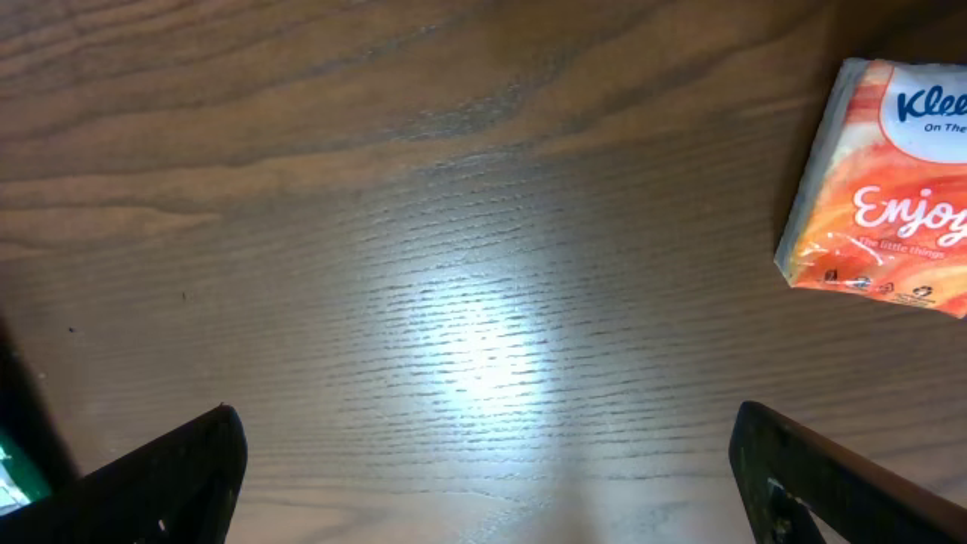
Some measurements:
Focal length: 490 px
fingertip plane to the packet at (874,239)	0.065 metres
the packet at (874,239) L/R of the gripper	right
wrist image vertical delta from the gripper's centerline to the packet at (874,239)	0.019 metres up
